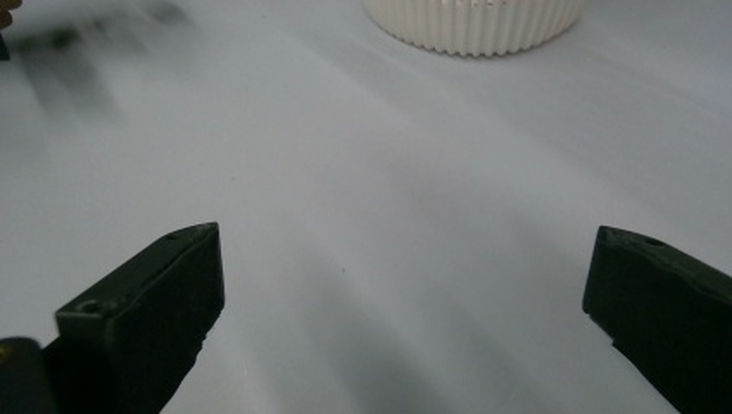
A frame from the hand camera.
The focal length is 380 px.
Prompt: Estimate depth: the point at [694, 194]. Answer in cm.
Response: 15.0 centimetres

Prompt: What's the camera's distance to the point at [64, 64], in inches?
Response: 11.1 inches

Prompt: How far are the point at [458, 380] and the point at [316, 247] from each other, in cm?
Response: 7.4 centimetres

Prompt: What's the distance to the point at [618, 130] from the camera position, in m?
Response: 0.173 metres

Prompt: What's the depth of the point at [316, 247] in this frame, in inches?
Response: 6.3 inches

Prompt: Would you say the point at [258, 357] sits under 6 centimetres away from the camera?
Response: no

